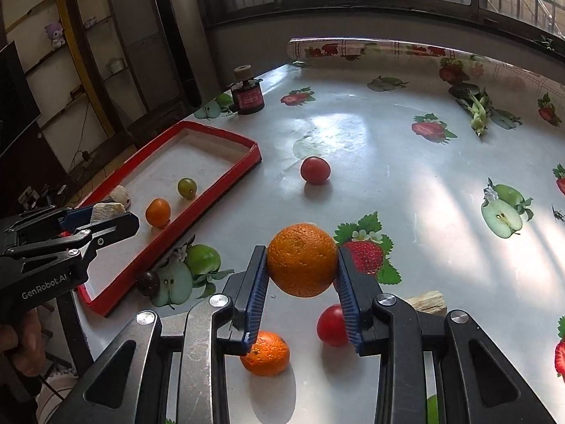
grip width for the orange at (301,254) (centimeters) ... 3.1
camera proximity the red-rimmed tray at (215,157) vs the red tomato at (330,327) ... red tomato
